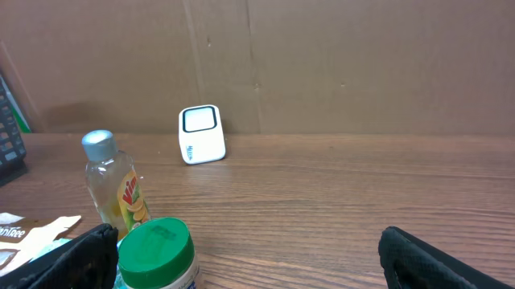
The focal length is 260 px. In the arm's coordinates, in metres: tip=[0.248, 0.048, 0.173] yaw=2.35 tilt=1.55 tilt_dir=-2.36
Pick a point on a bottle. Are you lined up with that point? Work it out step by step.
Bottle: at (112, 189)
Where the gripper would land if lowered vertically: below the picture
Gap right in the picture ≈ -0.169 m
Gap up in the picture ≈ 0.167 m
Picture right, in the arm's axes = (cos(yaw), sin(yaw)) = (cos(2.35), sin(2.35)) = (-0.703, 0.711)
Picture up, in the arm's axes = (-sin(yaw), cos(yaw)) = (-0.711, -0.703)
Move = gap right * picture right + gap up * picture up = -0.169 * (-0.703, 0.711) + 0.167 * (-0.711, -0.703) = (0.000, -0.238) m
Target = tip + move = (0.248, 0.048) + (0.000, -0.238) = (0.248, -0.190) m
Length of the move = sqrt(0.000^2 + (-0.238)^2) = 0.238 m
Lined up (within 0.02 m)? 0.238 >= 0.02, so no
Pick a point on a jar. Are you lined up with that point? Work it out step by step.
Jar: at (158, 253)
Where the gripper would land if lowered vertically: below the picture
Gap right in the picture ≈ -0.096 m
Gap up in the picture ≈ 0.092 m
Picture right, in the arm's axes = (cos(yaw), sin(yaw)) = (cos(2.35), sin(2.35)) = (-0.703, 0.711)
Picture up, in the arm's axes = (-sin(yaw), cos(yaw)) = (-0.711, -0.703)
Move = gap right * picture right + gap up * picture up = -0.096 * (-0.703, 0.711) + 0.092 * (-0.711, -0.703) = (0.002, -0.133) m
Target = tip + move = (0.248, 0.048) + (0.002, -0.133) = (0.250, -0.085) m
Length of the move = sqrt(0.002^2 + (-0.133)^2) = 0.133 m
Lined up (within 0.02 m)? 0.133 >= 0.02, so no
